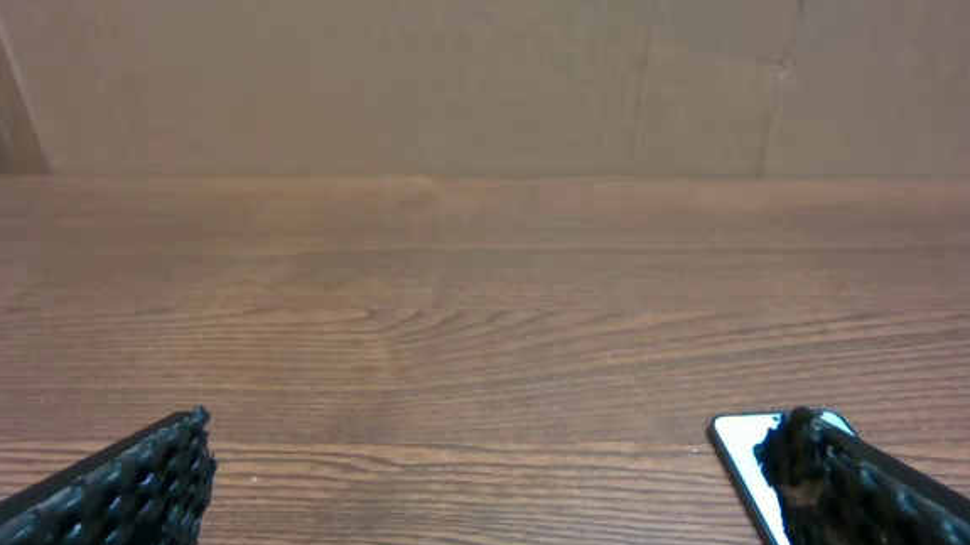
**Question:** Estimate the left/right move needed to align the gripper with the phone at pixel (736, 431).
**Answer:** right by 145 millimeters

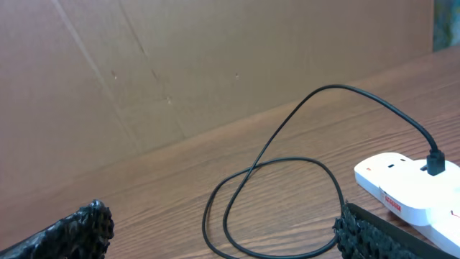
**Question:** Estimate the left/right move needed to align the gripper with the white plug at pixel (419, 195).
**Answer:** right by 180 millimeters

